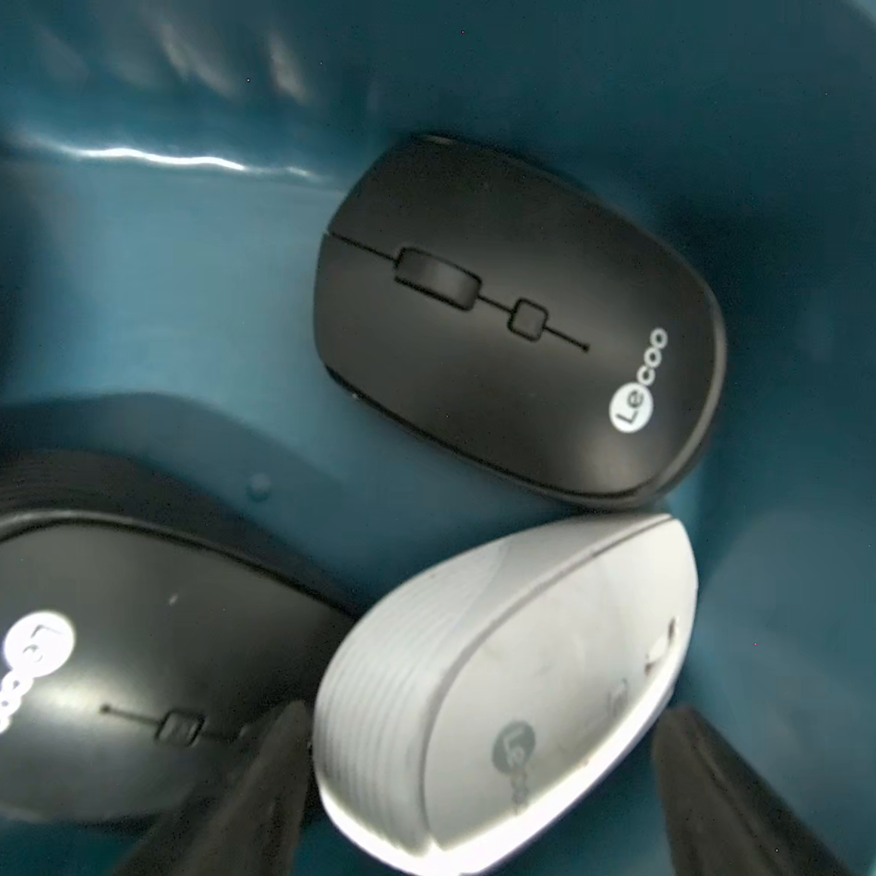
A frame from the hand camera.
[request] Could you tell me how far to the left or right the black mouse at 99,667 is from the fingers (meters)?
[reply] left: 0.066 m
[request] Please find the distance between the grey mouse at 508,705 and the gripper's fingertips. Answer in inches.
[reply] roughly 0.5 in
